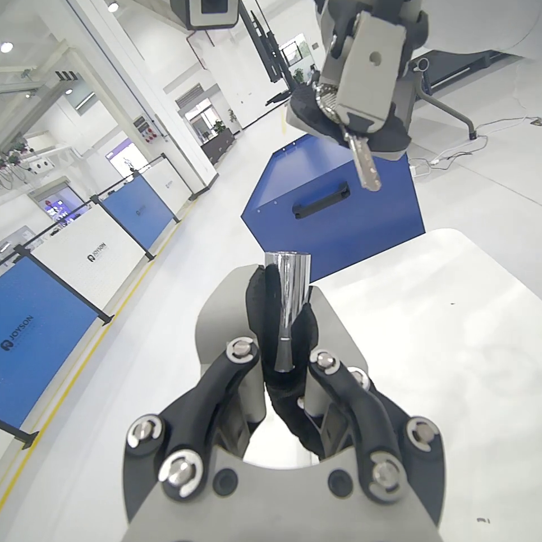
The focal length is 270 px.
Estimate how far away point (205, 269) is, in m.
2.840
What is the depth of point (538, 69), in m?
2.426
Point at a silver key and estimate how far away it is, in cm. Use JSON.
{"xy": [365, 162], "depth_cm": 10.0}
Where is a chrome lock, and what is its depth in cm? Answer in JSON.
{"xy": [290, 297], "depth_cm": 10.8}
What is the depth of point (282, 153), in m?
1.140
